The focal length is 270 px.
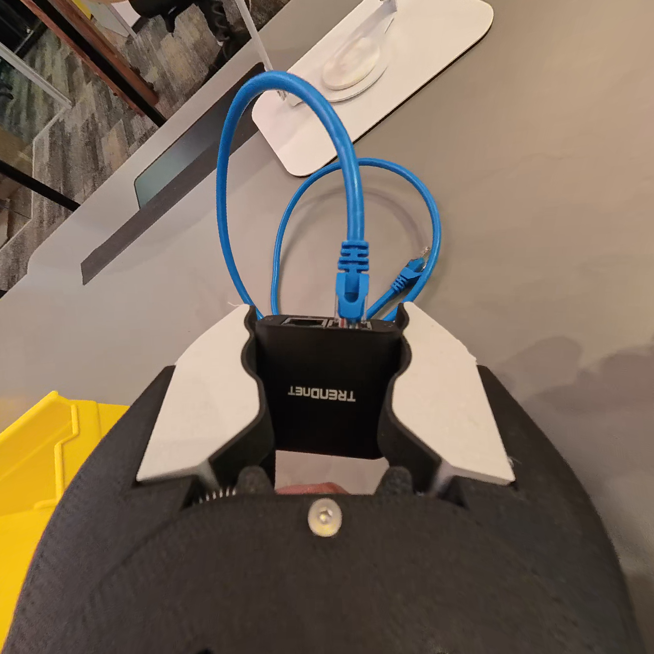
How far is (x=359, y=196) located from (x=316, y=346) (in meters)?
0.055

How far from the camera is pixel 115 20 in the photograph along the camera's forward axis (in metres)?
2.624

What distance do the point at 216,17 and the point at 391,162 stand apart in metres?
1.444

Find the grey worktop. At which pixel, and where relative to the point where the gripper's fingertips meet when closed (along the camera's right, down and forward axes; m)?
(530, 247), offset (0.136, -0.043, 0.040)

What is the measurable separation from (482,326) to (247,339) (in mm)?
156

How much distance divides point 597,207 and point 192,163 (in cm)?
43.2

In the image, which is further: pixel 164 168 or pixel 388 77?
pixel 164 168

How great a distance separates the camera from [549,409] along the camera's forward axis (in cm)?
15.7

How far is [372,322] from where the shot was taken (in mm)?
104

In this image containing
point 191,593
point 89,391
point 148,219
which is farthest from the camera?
point 148,219

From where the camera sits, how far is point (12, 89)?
383.0 cm

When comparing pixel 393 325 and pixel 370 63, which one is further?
pixel 370 63

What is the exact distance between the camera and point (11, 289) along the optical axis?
504mm

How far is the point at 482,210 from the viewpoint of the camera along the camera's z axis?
7.98 inches

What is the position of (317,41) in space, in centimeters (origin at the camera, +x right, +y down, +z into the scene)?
(-1.2, -34.9, 33.5)

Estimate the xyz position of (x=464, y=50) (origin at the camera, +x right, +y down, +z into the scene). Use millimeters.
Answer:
(121, -244, 243)

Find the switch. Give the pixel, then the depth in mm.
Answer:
[327, 385], 100 mm

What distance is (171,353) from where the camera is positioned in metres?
0.291

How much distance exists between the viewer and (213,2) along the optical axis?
1036mm
